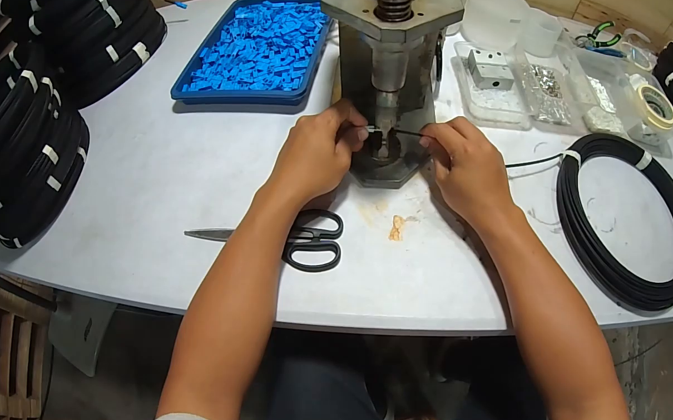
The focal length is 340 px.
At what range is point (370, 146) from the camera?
442mm

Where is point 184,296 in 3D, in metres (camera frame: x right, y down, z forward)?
(-0.184, 0.099, 0.372)

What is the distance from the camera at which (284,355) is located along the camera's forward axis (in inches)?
18.04

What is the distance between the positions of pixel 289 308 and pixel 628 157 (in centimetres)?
58.8

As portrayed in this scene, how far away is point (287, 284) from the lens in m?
0.38

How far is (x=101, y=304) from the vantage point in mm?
1024

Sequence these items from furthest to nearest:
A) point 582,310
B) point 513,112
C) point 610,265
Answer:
point 513,112, point 610,265, point 582,310

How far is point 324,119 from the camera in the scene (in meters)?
0.36

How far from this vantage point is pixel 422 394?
3.002 feet

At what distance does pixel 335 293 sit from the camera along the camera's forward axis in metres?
0.37

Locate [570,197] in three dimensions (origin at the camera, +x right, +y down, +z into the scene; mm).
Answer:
(307, -23, 377)

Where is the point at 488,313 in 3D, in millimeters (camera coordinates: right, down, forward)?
(169, 116, 345)

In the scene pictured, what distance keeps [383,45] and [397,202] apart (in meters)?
0.20

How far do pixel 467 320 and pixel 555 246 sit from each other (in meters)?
0.17

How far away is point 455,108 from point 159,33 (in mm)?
639

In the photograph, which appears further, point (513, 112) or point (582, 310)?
point (513, 112)

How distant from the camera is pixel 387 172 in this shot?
0.43 metres

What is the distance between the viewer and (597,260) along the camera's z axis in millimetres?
338

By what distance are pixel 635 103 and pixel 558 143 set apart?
0.20 metres

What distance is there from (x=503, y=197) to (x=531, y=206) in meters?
0.10

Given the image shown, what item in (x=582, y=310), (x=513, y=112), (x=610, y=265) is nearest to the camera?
(x=582, y=310)
